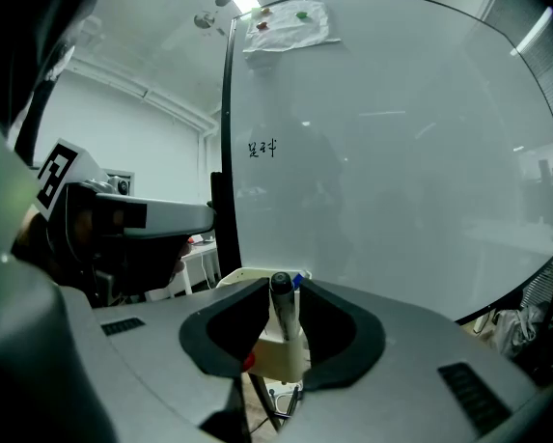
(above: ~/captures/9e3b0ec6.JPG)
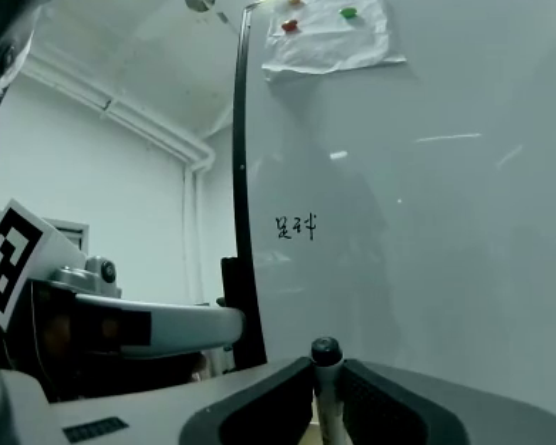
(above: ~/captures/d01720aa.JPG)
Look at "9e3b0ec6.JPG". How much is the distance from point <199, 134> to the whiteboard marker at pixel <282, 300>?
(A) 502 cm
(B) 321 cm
(B)
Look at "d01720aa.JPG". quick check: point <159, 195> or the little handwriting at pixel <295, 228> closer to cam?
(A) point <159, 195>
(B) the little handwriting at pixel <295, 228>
(B)
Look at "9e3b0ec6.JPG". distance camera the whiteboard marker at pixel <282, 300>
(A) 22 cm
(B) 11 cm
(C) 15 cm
(B)
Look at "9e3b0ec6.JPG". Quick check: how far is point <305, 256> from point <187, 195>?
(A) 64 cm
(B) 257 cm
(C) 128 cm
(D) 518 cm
(B)
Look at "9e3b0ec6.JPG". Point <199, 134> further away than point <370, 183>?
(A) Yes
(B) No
(A)
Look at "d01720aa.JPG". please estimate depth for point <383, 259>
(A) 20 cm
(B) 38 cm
(A)
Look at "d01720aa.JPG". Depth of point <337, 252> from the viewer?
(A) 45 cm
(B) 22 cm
(B)
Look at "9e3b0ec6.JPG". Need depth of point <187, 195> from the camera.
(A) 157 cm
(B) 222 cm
(B)
